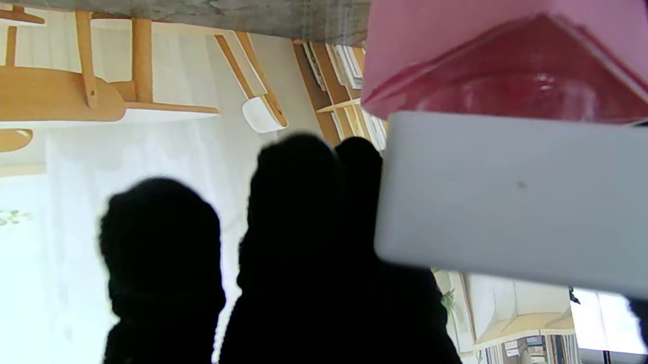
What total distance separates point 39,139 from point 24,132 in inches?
0.47

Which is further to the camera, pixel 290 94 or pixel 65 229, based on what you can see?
pixel 290 94

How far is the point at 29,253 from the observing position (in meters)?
0.30

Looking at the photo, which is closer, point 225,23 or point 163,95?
point 163,95

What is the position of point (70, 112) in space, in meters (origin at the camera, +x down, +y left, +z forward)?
(-0.064, 0.229, 0.348)

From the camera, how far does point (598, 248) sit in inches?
2.49

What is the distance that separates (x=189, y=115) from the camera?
0.41 metres

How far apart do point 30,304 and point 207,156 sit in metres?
0.19

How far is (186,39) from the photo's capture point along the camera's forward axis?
441mm

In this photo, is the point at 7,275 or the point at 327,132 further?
the point at 327,132

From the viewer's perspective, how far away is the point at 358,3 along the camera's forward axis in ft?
1.45

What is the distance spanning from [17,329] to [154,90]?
0.24m

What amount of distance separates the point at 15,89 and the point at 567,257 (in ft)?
1.39

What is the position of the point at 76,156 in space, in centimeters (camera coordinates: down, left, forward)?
(-2.3, 21.7, 34.0)

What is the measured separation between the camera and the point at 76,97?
35.6 centimetres

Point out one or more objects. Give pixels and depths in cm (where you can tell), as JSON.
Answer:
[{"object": "white scraper", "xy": [545, 206], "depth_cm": 6.6}, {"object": "pink container", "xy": [505, 9]}]

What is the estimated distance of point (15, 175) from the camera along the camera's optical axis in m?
0.31

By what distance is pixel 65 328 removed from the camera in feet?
0.97
